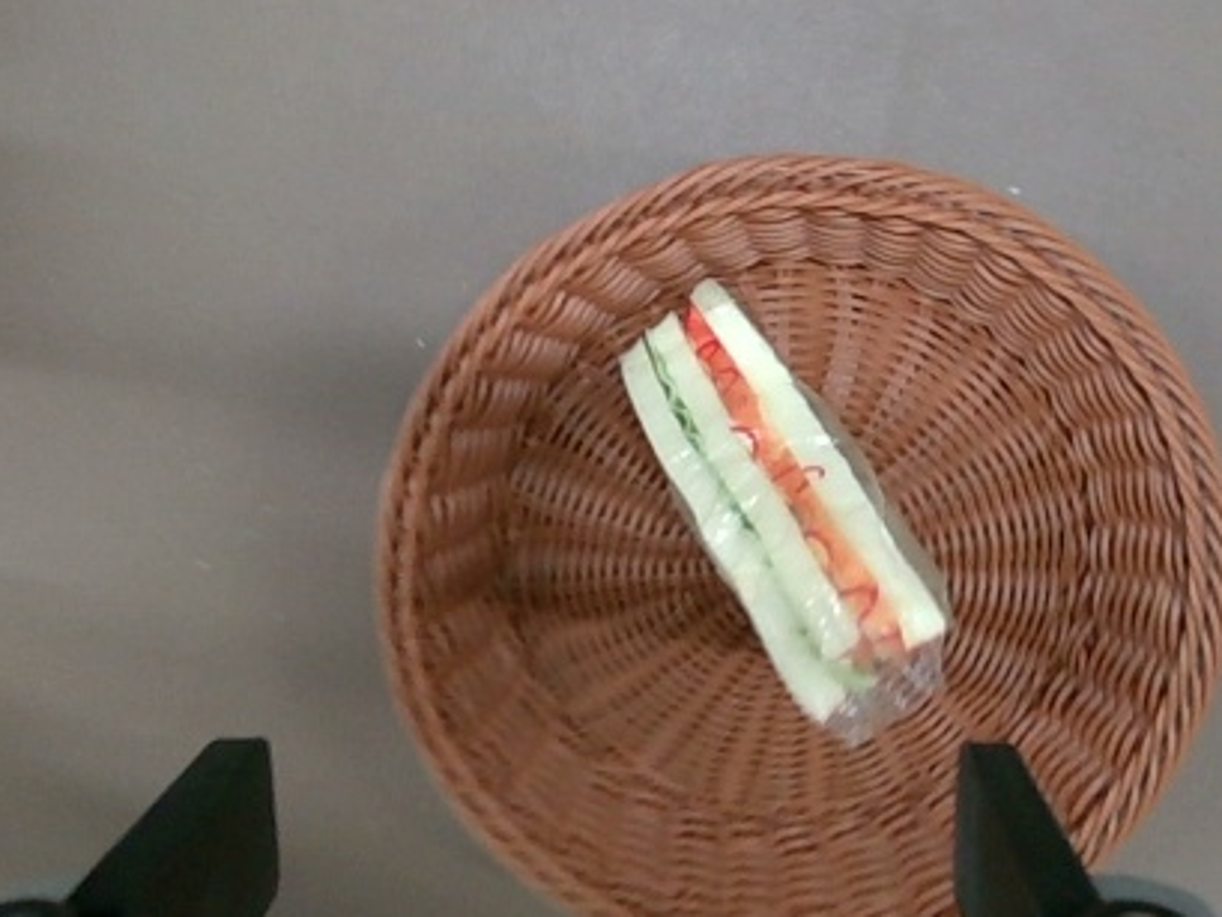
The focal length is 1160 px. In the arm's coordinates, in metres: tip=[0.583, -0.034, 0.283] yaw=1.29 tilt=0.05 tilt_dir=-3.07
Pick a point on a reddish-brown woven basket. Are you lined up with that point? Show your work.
Reddish-brown woven basket: pixel (599, 709)
Where the gripper would land: (679, 472)
Offset right in the image ≈ -0.035 m
Offset up in the image ≈ -0.105 m
Image right, in the arm's axes = (cos(yaw), sin(yaw)) = (cos(1.29), sin(1.29)) = (0.277, 0.961)
Image up, in the arm's axes = (-sin(yaw), cos(yaw)) = (-0.961, 0.277)
Move = offset right * image right + offset up * image up = -0.035 * (0.277, 0.961) + (-0.105) * (-0.961, 0.277) = (0.091, -0.063) m
Target = tip + move = (0.583, -0.034) + (0.091, -0.063) = (0.674, -0.097) m
Distance to move = sqrt(0.091^2 + (-0.063)^2) = 0.111 m
Lined up (within 0.02 m)? 0.111 >= 0.02, so no
